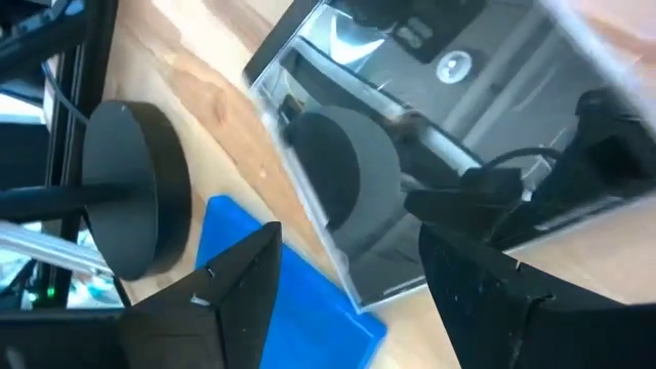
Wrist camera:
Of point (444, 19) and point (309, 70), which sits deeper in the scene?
point (309, 70)

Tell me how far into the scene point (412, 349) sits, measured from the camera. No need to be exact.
15 cm

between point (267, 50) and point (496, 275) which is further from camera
point (267, 50)

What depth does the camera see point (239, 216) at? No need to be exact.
21 cm

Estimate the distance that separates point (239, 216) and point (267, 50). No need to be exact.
10 cm

